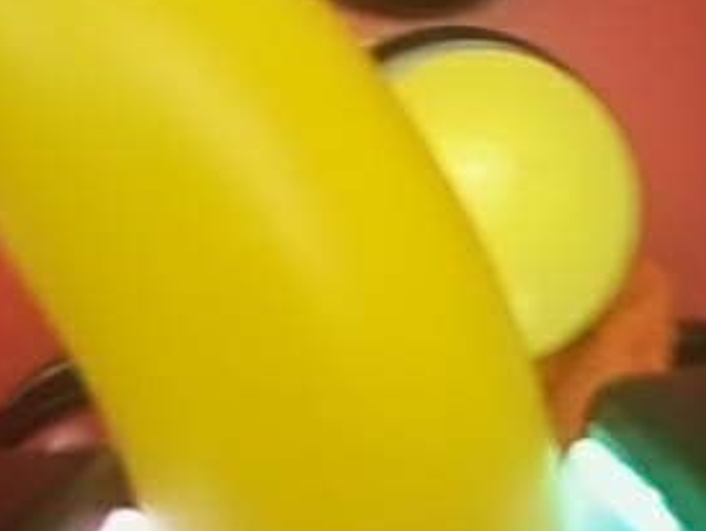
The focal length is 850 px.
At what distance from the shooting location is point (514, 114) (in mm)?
180

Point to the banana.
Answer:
[258,344]

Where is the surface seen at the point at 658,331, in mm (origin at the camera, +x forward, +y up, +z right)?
(200, -16, 72)

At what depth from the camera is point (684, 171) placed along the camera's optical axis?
8.77 inches

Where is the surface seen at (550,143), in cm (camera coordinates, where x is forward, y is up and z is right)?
(18.1, 2.6, 4.2)

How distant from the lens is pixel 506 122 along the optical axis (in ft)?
0.590

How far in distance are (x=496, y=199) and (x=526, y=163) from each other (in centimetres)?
1.0

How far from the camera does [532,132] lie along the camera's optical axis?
181 millimetres

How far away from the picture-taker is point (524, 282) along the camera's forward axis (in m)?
0.184

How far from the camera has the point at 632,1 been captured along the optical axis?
0.710ft

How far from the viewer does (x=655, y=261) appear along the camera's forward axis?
224 millimetres

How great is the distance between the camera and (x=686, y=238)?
0.225m
